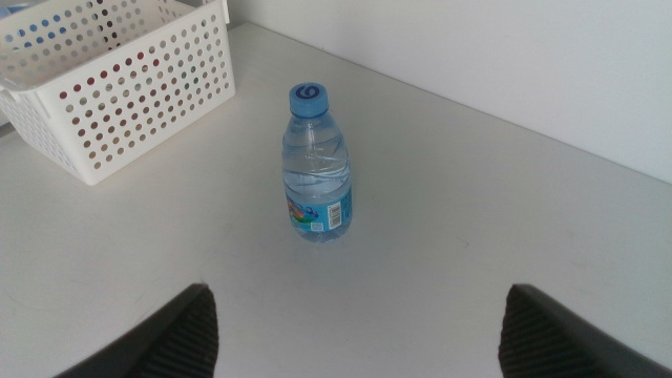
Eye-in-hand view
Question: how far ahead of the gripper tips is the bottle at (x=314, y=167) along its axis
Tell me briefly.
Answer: The bottle at (x=314, y=167) is 29.3 centimetres ahead.

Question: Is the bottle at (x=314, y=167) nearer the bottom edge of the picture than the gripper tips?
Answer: No.

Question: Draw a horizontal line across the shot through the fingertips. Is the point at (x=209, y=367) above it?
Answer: No.

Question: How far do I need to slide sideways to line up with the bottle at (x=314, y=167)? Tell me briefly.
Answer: Should be 2.5 centimetres to the left.

